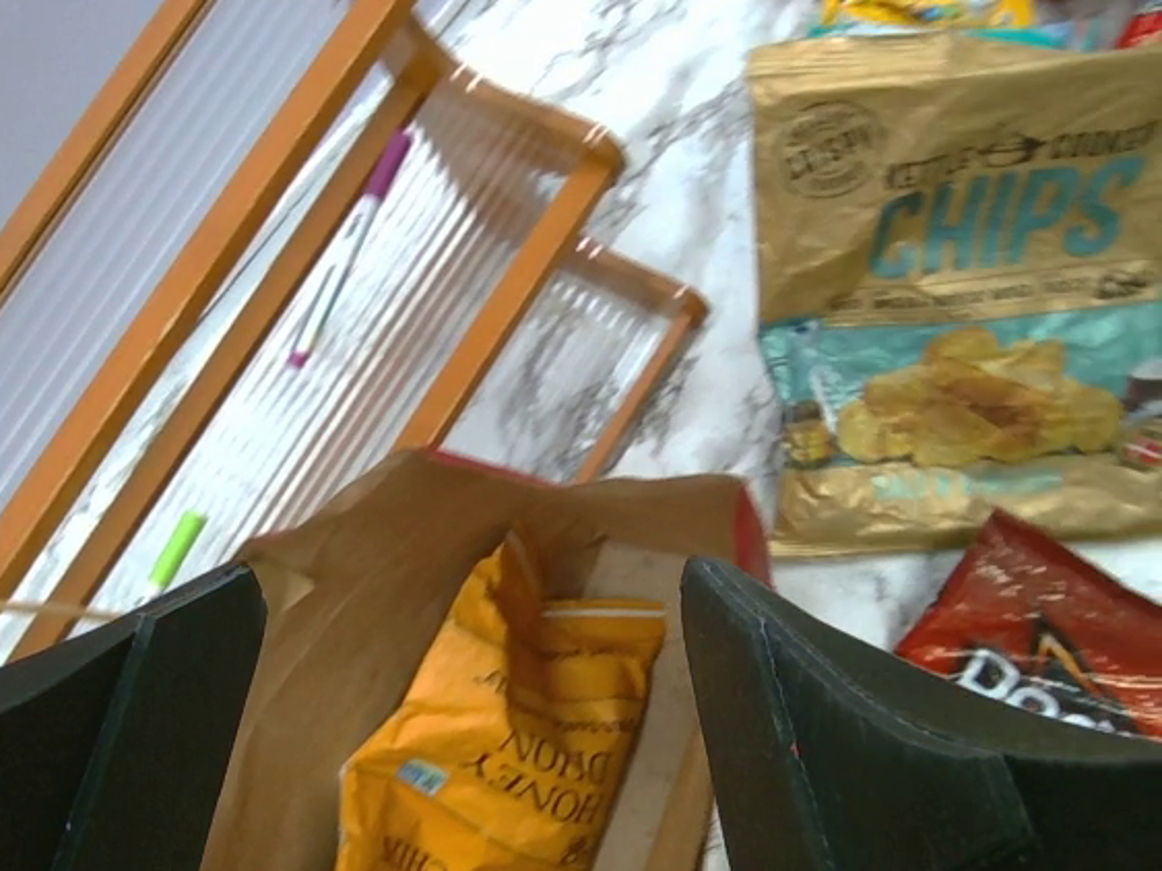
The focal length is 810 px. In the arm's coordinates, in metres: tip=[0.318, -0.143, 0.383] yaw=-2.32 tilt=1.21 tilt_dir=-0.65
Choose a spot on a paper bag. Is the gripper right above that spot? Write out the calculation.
Paper bag: pixel (362, 581)
Spot straight below the gripper: (658, 694)
Offset right in the picture ~ -0.101 m
Offset up in the picture ~ 0.038 m
Picture right, in the arm's axes = (cos(yaw), sin(yaw)) = (cos(-2.32), sin(-2.32)) = (-0.681, -0.732)
Picture up, in the arm's axes = (-sin(yaw), cos(yaw)) = (0.732, -0.681)
Move = offset right * picture right + offset up * picture up = -0.101 * (-0.681, -0.732) + 0.038 * (0.732, -0.681) = (0.097, 0.048) m
Goal = tip + move = (0.318, -0.143) + (0.097, 0.048) = (0.415, -0.095) m
Distance to move = sqrt(0.097**2 + 0.048**2) = 0.108 m
Lined up (within 0.02 m)? 0.108 >= 0.02, so no
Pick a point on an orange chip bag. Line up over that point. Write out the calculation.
Orange chip bag: pixel (475, 797)
Spot straight below the gripper: (658, 694)
Offset right in the picture ~ -0.090 m
Offset up in the picture ~ -0.053 m
Picture right, in the arm's axes = (cos(yaw), sin(yaw)) = (cos(-2.32), sin(-2.32)) = (-0.681, -0.732)
Picture up, in the arm's axes = (-sin(yaw), cos(yaw)) = (0.732, -0.681)
Move = offset right * picture right + offset up * picture up = -0.090 * (-0.681, -0.732) + (-0.053) * (0.732, -0.681) = (0.022, 0.102) m
Goal = tip + move = (0.318, -0.143) + (0.022, 0.102) = (0.340, -0.041) m
Distance to move = sqrt(0.022**2 + 0.102**2) = 0.104 m
Lined up to begin with (within 0.02 m)? 0.104 >= 0.02, so no
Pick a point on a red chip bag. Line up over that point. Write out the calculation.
Red chip bag: pixel (1026, 626)
Spot straight below the gripper: (658, 694)
Offset right in the picture ~ 0.195 m
Offset up in the picture ~ 0.027 m
Picture right, in the arm's axes = (cos(yaw), sin(yaw)) = (cos(-2.32), sin(-2.32)) = (-0.681, -0.732)
Picture up, in the arm's axes = (-sin(yaw), cos(yaw)) = (0.732, -0.681)
Move = offset right * picture right + offset up * picture up = 0.195 * (-0.681, -0.732) + 0.027 * (0.732, -0.681) = (-0.113, -0.161) m
Goal = tip + move = (0.318, -0.143) + (-0.113, -0.161) = (0.205, -0.304) m
Distance to move = sqrt((-0.113)**2 + (-0.161)**2) = 0.197 m
Lined up to begin with (within 0.02 m)? 0.197 >= 0.02, so no
